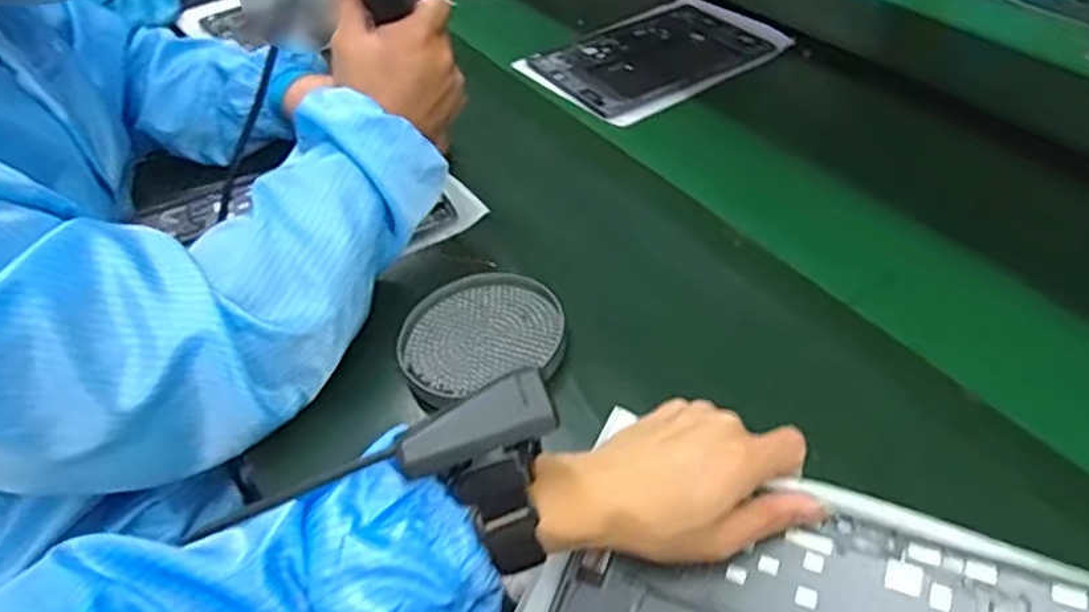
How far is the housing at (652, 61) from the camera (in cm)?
88.2
